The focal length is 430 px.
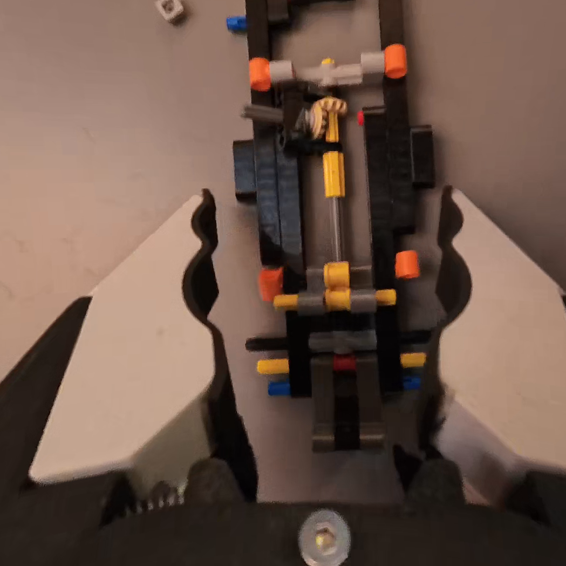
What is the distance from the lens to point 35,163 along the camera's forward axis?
17.5 centimetres

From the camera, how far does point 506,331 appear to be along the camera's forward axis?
0.08 m

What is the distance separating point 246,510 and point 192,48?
0.538 feet

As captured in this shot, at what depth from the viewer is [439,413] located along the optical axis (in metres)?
0.07

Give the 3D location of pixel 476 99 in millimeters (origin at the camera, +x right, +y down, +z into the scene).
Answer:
(75, -71, 154)

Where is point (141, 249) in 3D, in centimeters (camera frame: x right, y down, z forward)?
(-3.3, -0.9, 10.7)

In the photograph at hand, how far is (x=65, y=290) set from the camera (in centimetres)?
17.7

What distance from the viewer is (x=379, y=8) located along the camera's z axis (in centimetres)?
14.9

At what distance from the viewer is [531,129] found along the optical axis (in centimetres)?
15.2

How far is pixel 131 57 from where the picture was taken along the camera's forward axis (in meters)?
0.17

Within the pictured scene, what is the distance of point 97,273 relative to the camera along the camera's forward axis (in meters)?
0.17

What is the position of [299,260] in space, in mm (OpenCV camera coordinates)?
(7, -9, 158)

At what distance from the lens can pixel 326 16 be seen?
158 millimetres

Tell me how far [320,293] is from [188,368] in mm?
68
